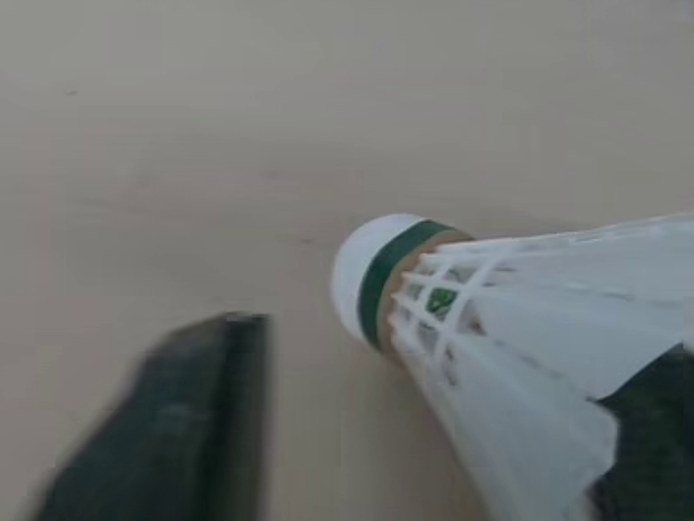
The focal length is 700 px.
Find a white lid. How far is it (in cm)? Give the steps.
Position in the image: (366, 241)
Opposite edges: (341, 316), (392, 214)
Size in pixels = sqrt((392 - 341)^2 + (316 - 214)^2) = 114 px
Real size: about 2.0 cm
Distance from the camera = focal length * real size / size in pixels = 700 * 2.0 / 114 = 12.3 cm
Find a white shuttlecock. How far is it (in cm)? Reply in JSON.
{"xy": [516, 330], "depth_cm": 9.2}
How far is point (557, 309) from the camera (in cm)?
8.9
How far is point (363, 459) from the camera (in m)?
0.108
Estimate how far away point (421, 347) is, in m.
0.105
